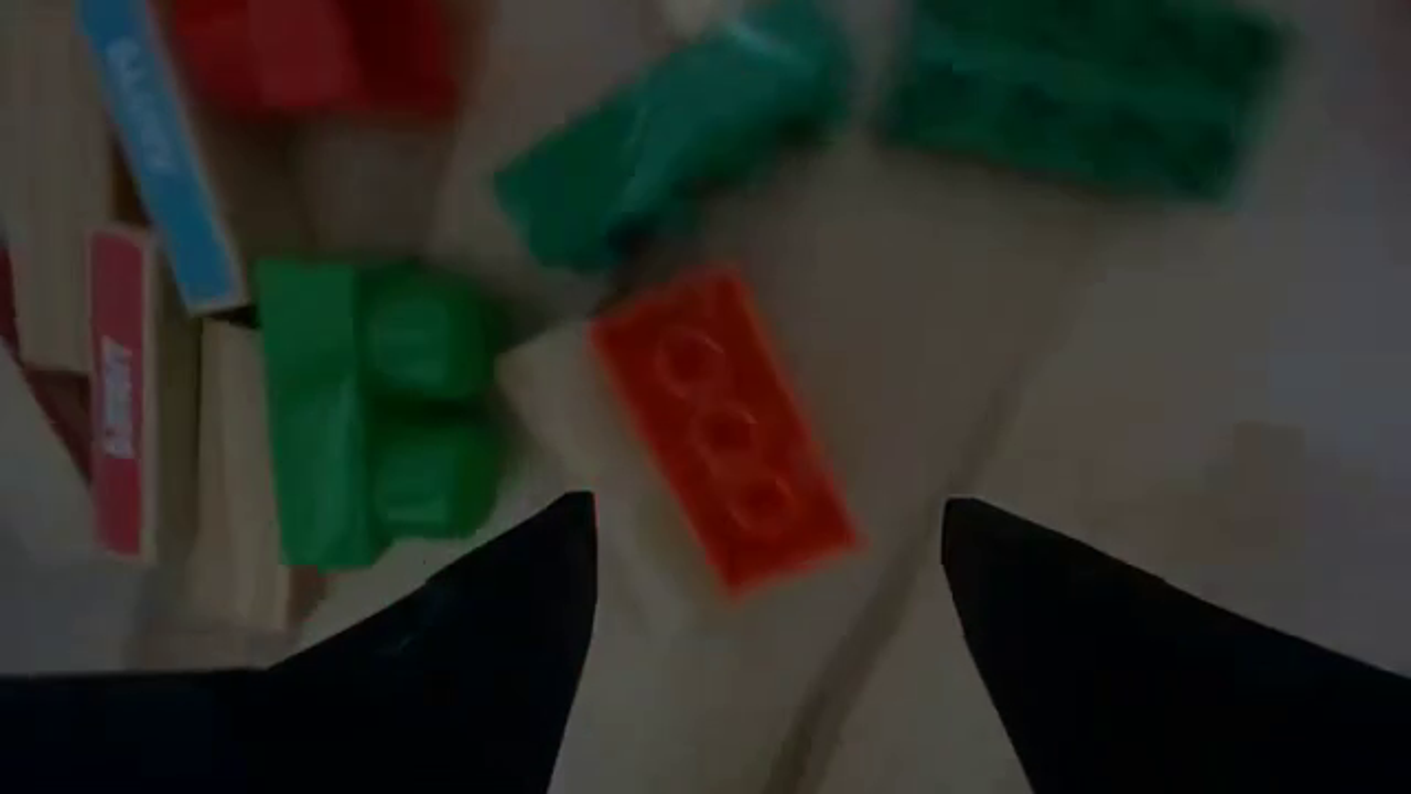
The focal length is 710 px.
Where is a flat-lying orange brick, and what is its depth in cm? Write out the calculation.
Position in the image: (726, 431)
Opposite edges: (657, 289), (790, 573)
Size in the image = √((790 − 657)² + (573 − 289)²) = 314 px
Actual size ≈ 6.2 cm
Distance = focal length × actual size ÷ size in the image = 710 × 6.2 ÷ 314 = 14.0 cm
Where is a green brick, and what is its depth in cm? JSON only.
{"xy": [364, 409], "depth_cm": 13.1}
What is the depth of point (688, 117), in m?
0.13
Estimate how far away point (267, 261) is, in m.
0.13
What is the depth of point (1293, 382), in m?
0.15
